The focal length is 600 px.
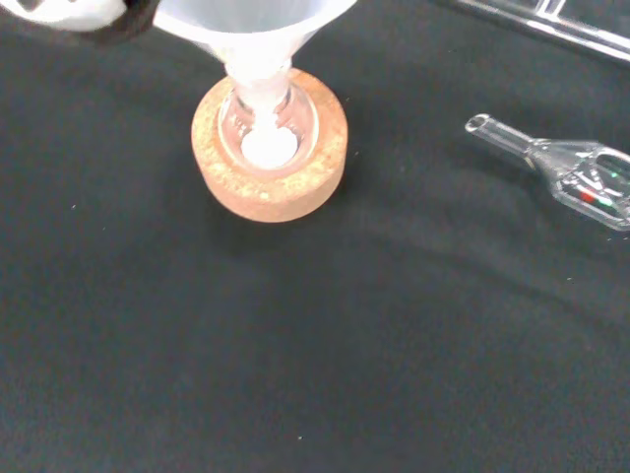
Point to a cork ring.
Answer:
(269, 200)

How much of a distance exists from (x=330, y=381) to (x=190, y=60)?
0.198m

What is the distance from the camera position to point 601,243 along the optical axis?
0.318m

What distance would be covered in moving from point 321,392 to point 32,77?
0.237 metres

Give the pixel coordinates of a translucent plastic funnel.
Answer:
(252,26)

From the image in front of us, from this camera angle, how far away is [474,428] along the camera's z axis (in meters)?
0.284

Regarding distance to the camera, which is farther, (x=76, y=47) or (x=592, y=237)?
(x=76, y=47)

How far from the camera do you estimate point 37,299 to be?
299mm

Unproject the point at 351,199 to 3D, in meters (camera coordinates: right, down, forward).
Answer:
(0.018, -0.020, 0.322)

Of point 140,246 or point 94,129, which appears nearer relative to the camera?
point 140,246

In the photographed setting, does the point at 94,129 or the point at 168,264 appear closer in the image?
the point at 168,264

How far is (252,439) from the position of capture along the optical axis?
280 millimetres

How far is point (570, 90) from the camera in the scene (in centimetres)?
34.9

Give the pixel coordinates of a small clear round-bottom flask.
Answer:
(267, 124)

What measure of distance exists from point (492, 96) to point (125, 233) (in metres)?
0.217

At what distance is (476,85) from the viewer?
1.144ft

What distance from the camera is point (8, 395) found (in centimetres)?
28.3

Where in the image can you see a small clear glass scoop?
(566, 172)

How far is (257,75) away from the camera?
0.794 feet

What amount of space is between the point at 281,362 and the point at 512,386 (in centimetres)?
11.2

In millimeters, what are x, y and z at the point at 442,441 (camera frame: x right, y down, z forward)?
(58, 95, 282)
